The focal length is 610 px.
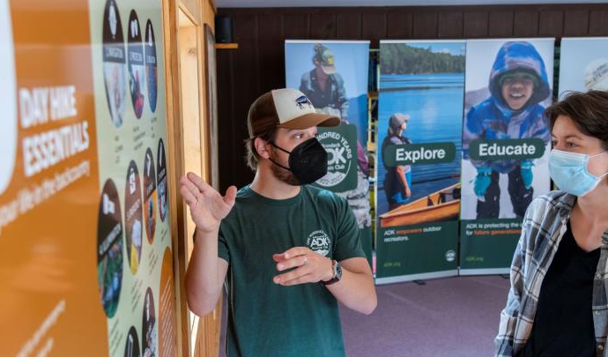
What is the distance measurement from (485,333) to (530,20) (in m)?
3.30

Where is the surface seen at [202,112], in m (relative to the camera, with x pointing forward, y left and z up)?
(3.00, 0.51, 0.33)

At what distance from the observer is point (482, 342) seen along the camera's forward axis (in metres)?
4.40

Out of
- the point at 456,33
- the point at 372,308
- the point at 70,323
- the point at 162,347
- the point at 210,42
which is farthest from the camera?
the point at 456,33

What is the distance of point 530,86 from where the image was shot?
566 centimetres

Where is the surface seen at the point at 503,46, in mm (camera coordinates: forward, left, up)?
(5594, -1785, 1185)

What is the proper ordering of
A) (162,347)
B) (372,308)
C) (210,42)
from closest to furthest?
(162,347) → (372,308) → (210,42)

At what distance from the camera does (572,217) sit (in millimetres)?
1889

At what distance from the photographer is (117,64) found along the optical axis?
36.5 inches

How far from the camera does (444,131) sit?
18.4 feet

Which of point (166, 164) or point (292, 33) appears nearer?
point (166, 164)

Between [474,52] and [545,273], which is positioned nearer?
[545,273]

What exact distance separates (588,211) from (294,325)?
93 centimetres

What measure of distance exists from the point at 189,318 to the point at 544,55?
467 centimetres

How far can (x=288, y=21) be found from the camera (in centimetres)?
580

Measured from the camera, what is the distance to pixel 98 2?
2.66 feet

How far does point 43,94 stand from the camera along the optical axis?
0.58 meters

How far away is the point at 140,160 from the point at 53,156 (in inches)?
19.9

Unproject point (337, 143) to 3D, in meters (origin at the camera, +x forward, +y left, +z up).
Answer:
(5.30, -0.28, 0.30)

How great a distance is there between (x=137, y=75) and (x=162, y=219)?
424mm

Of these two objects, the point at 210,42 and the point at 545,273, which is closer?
the point at 545,273

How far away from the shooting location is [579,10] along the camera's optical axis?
6226mm

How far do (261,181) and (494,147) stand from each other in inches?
171
